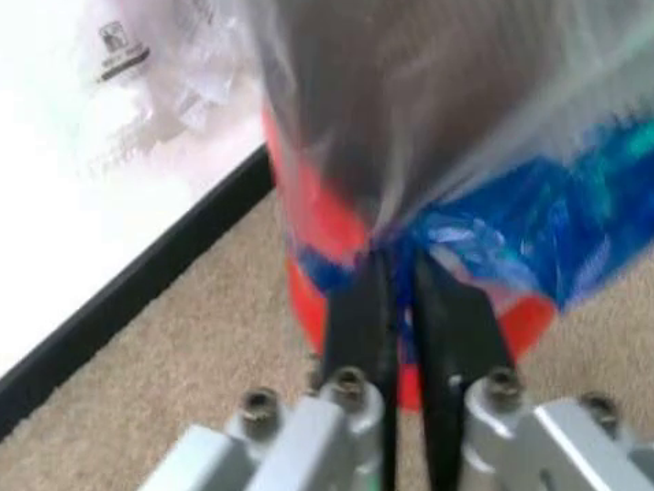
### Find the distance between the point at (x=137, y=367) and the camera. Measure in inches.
20.4 inches.

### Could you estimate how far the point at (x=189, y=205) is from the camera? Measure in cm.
54.0 centimetres.

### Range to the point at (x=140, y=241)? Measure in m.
0.516 metres.

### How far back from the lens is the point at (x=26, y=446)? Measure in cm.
49.3 centimetres.

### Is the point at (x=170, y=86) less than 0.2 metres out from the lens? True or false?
False.

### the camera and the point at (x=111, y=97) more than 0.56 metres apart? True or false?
False.

